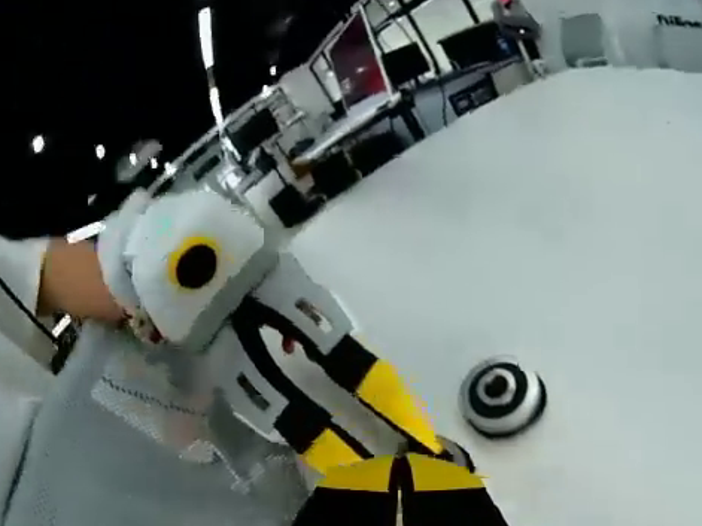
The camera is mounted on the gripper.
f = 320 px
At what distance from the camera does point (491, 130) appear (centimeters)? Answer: Close to 50.4 cm.
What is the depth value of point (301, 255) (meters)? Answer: The camera is 0.438 m from point (301, 255).
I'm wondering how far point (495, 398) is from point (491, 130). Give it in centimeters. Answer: My estimate is 52.3 cm.
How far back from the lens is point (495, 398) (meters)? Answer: It's about 0.127 m away.
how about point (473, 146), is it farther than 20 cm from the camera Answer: yes
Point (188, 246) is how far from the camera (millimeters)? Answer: About 130 mm.
